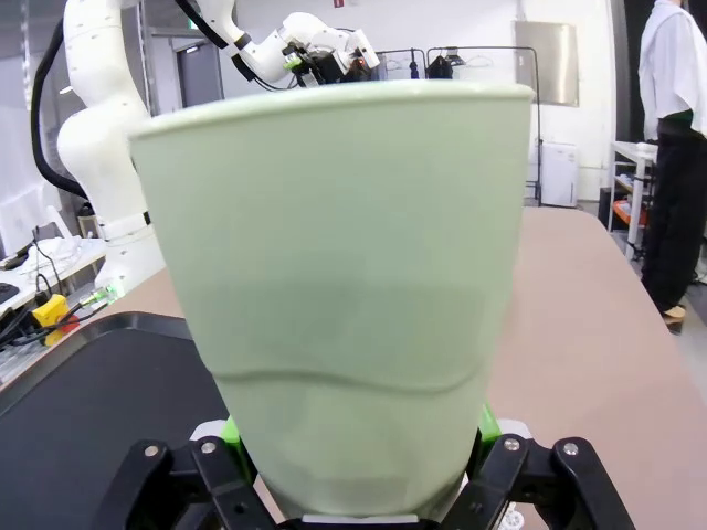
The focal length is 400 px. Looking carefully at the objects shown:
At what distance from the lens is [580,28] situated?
9.114ft

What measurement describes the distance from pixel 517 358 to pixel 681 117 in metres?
1.772

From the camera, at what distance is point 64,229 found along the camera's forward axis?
0.946 meters

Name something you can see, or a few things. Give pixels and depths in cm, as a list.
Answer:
- cup [343, 287]: 6.2 cm

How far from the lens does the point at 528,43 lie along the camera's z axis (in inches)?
117.39

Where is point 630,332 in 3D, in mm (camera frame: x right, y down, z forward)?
(225, 47, 278)

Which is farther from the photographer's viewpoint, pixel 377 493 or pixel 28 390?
pixel 28 390

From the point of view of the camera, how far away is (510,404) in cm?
23.2

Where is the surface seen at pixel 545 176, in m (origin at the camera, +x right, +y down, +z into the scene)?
(1.659, -0.897, 3.250)

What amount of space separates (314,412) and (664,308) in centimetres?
218.1

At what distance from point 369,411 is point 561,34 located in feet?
13.154

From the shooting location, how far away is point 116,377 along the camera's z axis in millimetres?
282

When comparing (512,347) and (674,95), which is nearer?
(512,347)

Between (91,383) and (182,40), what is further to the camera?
(182,40)

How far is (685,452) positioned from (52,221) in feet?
4.359

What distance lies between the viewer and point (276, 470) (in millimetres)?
92

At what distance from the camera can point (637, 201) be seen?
2.087 metres

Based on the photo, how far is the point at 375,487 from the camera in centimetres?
8.8
